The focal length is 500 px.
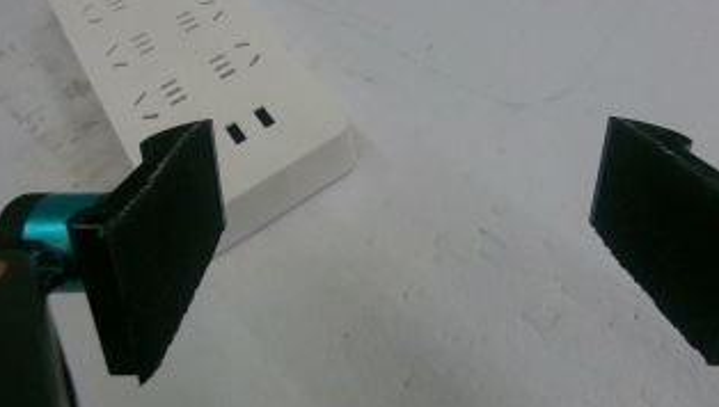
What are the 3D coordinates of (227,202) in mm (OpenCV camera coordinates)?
(-51, -1, 194)

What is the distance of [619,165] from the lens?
0.098m

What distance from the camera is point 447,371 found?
184 mm

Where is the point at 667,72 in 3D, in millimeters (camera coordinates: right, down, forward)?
(154, -66, 241)

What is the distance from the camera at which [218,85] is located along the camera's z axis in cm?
22.7

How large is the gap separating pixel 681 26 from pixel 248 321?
0.863 feet

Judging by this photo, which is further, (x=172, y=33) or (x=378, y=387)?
(x=172, y=33)

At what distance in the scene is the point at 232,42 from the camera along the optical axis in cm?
24.0

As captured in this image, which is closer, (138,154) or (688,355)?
(688,355)

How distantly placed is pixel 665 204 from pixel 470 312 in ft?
0.380

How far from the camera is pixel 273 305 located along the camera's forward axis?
0.203 metres

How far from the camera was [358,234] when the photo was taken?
0.706 ft

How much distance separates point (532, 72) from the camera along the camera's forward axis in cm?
25.0

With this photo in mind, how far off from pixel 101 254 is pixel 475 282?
0.154 m

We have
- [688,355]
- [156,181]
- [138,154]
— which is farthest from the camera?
[138,154]

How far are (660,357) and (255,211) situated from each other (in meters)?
0.162

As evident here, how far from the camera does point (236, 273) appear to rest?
0.695 feet

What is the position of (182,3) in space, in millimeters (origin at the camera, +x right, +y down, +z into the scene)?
(-94, -107, 260)

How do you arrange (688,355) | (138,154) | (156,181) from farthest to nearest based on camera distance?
1. (138,154)
2. (688,355)
3. (156,181)

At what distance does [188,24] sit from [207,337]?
15.6 centimetres

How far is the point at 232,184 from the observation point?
19.9 cm

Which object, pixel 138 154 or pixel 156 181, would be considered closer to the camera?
pixel 156 181

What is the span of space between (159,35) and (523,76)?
18.6 cm
